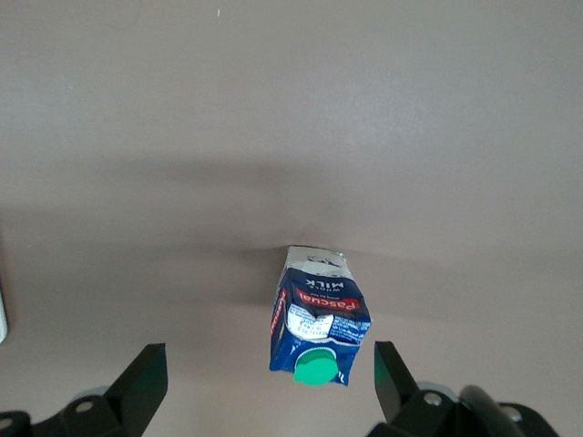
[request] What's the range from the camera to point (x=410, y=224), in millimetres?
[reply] Point (x=410, y=224) sits about 448 millimetres away.
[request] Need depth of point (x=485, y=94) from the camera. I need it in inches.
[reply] That's 16 inches.
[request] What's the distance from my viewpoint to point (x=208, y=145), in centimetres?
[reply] The depth is 44 centimetres.
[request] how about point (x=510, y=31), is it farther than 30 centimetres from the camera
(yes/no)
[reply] yes
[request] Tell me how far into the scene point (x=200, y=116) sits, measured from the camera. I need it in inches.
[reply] Roughly 17 inches from the viewpoint.
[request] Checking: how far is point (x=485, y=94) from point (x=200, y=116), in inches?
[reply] Roughly 13 inches.
